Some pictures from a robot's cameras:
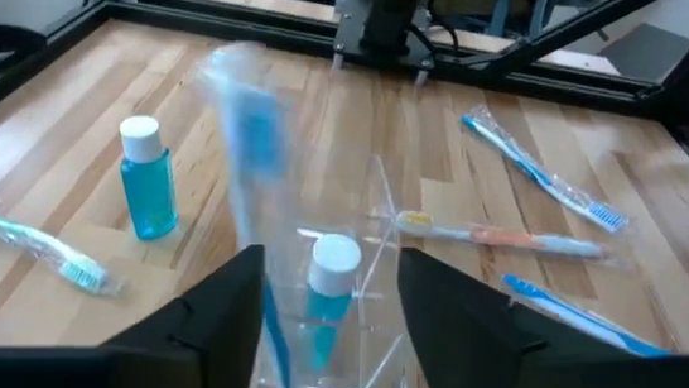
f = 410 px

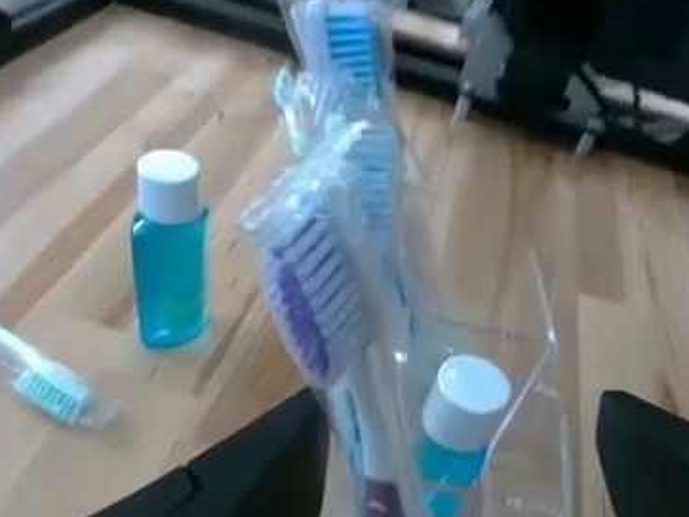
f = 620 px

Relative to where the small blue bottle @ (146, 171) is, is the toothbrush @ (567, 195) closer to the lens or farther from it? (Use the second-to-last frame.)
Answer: farther
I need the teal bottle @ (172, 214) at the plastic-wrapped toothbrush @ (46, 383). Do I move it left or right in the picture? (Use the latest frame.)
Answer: left
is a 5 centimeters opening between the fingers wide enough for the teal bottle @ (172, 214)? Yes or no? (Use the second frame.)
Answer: yes
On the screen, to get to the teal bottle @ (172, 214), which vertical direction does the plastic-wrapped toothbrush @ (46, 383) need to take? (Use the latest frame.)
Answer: up
